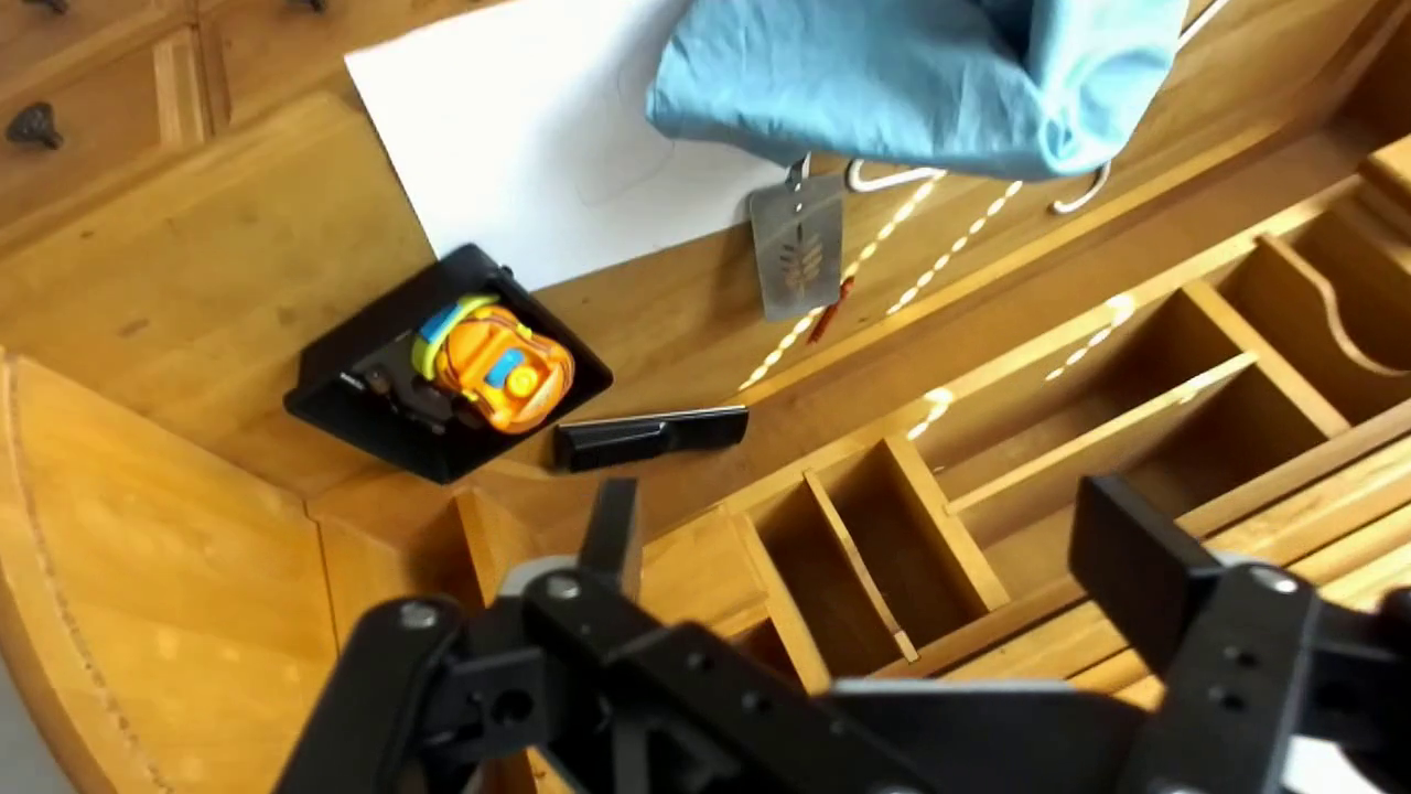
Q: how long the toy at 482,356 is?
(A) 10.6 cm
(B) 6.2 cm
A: (A) 10.6 cm
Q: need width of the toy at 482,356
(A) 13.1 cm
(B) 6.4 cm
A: (B) 6.4 cm
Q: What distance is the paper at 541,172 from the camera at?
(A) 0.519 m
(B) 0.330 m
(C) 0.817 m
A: (A) 0.519 m
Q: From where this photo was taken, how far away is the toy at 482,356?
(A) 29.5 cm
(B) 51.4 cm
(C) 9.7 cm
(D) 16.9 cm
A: (B) 51.4 cm
